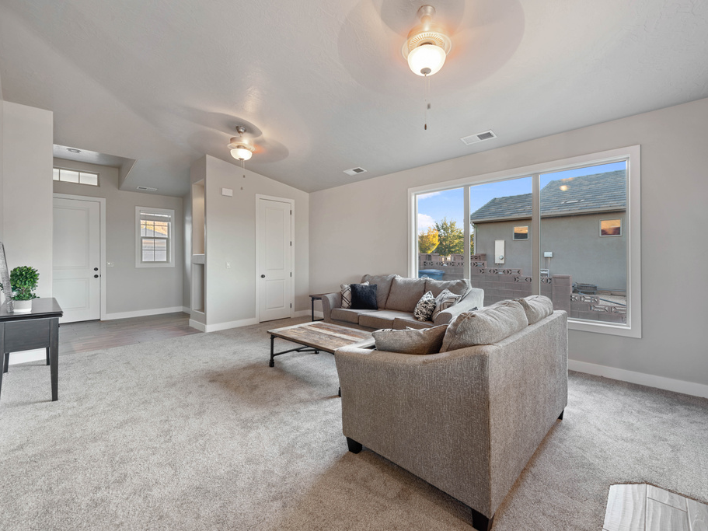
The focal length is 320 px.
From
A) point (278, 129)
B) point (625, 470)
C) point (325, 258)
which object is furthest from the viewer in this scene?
point (325, 258)

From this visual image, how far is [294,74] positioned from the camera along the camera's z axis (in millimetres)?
3063

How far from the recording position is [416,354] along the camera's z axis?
5.43 ft

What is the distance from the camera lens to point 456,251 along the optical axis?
4.37 m

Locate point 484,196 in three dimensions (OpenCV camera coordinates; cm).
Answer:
(171, -90, 406)

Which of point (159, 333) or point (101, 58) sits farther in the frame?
point (159, 333)

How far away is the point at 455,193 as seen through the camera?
14.4 ft

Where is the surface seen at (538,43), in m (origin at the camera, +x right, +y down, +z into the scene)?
(1.35, -1.63, 2.26)

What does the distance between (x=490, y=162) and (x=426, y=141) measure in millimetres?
853

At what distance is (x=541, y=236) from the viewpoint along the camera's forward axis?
3555 mm

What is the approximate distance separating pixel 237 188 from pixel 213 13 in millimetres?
3298

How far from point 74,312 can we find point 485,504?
735 cm

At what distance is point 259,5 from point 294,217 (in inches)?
166

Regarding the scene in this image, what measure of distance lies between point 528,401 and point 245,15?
3303mm

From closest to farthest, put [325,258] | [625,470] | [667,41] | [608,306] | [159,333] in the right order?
[625,470], [667,41], [608,306], [159,333], [325,258]

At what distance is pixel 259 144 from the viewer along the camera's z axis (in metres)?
4.72

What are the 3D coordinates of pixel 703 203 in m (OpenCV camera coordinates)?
(3.01, -0.54, 2.58)

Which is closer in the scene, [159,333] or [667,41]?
[667,41]

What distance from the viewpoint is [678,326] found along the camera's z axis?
8.88 ft

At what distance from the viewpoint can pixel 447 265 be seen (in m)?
4.48

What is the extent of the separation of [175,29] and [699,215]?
188 inches

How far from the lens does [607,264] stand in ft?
10.3
